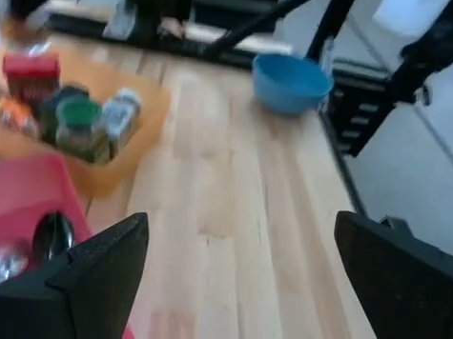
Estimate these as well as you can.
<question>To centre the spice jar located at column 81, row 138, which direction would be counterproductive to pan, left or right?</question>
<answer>right</answer>
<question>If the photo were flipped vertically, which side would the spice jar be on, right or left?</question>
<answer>left</answer>
